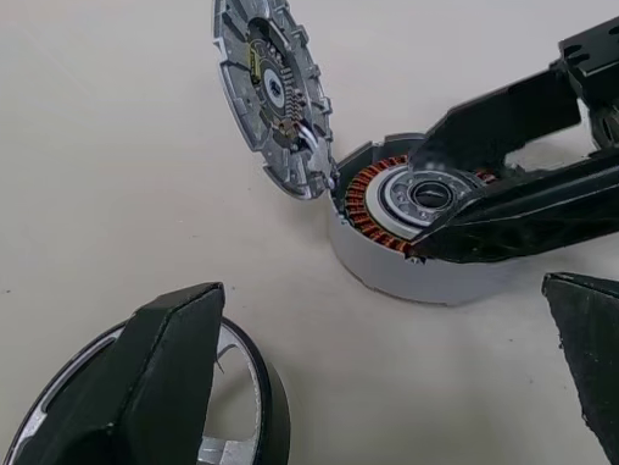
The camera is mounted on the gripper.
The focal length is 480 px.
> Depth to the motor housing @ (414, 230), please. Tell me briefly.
Around 6.6 inches.
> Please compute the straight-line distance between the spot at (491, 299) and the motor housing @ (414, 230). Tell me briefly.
Straight line: 1.6 inches.
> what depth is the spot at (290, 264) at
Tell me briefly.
Roughly 7.4 inches from the viewpoint.
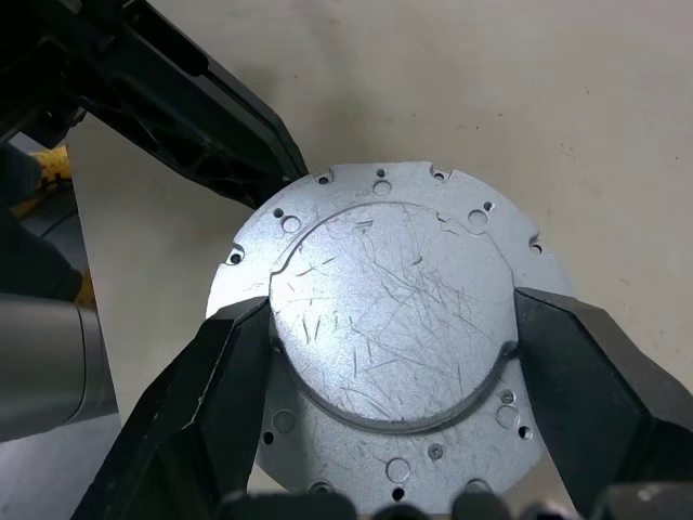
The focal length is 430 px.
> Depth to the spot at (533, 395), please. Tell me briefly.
Around 3.4 inches.
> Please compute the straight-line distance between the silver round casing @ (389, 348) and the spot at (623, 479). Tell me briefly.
Straight line: 1.8 inches.
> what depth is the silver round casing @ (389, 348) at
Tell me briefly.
Roughly 3.7 inches from the viewpoint.
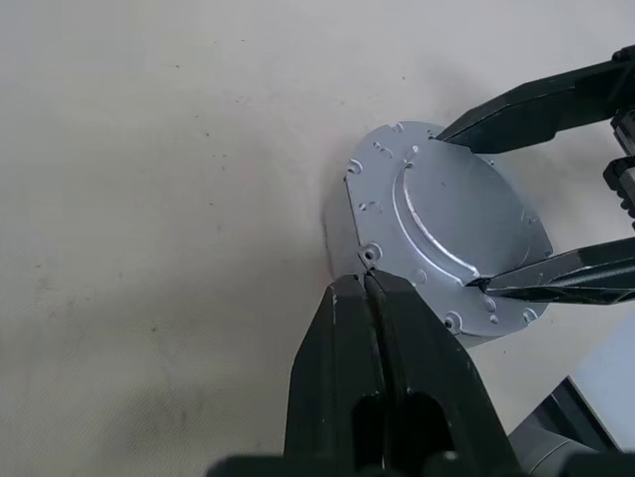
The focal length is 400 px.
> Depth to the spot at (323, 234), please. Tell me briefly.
Around 6.2 inches.
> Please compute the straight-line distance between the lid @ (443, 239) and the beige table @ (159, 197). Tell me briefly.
Straight line: 3.9 inches.
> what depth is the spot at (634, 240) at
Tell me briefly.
Roughly 4.6 inches from the viewpoint.
